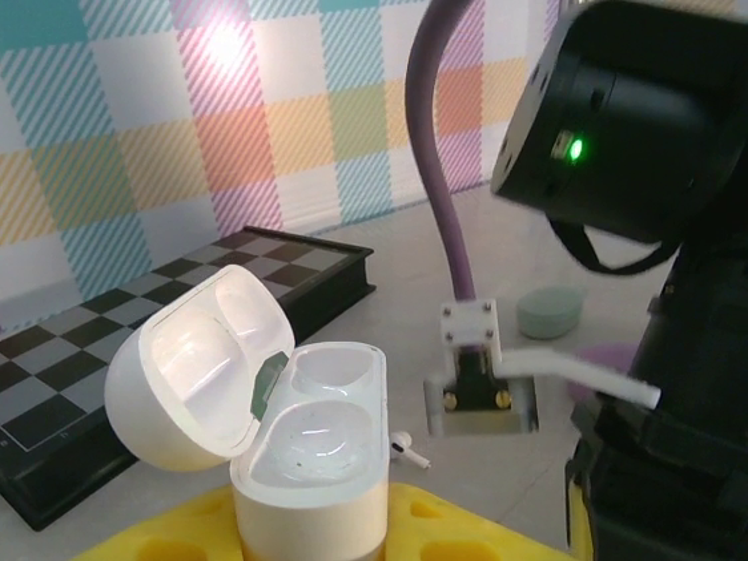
The white charging case at (304, 511) is the goal; which way does the mint-green case at (549, 311) move relative to the camera: farther or closer?
=> closer
In this photo, which way must the white charging case at (304, 511) travel vertically to reach the mint-green case at (549, 311): up or down?
=> up
Would a person carrying the mint-green case at (549, 311) over to the white charging case at (304, 511) have to move it toward the right or the left side of the photo?
=> left
Is the mint-green case at (549, 311) narrow enough for the fingers, given they open to 12 centimetres? Return a boolean.
=> true
